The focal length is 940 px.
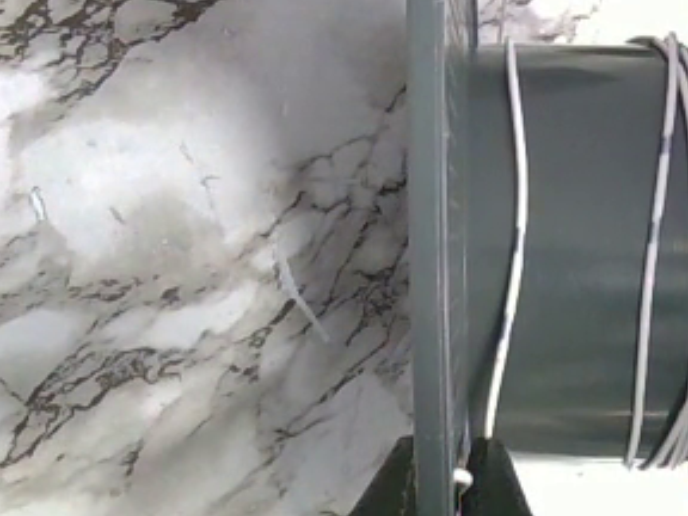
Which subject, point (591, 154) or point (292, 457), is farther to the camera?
point (292, 457)

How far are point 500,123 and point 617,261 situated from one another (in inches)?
1.16

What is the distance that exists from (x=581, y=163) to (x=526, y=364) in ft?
0.111

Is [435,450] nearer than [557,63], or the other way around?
[435,450]

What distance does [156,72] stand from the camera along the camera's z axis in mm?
210

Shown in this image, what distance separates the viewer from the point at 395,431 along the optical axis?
0.866ft

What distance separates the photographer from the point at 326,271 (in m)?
0.244

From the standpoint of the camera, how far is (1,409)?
189 mm

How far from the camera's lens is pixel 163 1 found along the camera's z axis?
211 mm

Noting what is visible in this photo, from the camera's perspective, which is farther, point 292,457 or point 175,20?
point 292,457

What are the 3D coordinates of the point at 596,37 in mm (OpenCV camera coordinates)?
(88, -78, 326)

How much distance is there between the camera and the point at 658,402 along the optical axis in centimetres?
15.0

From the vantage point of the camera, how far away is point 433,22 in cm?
9.3

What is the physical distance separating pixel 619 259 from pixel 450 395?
0.211ft

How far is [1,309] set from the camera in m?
0.189

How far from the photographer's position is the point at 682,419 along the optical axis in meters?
0.150

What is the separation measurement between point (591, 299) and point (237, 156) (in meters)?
0.105

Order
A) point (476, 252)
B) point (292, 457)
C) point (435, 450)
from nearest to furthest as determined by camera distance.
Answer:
point (435, 450) < point (476, 252) < point (292, 457)

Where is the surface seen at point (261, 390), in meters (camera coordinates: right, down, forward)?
(-0.020, 0.032, 0.231)

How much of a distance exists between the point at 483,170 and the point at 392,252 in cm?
11.3

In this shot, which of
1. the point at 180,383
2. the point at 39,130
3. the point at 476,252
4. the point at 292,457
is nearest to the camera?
the point at 476,252

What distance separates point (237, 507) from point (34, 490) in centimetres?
5.1

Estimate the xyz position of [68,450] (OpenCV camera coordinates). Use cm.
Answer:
(-5.6, 3.9, 19.8)
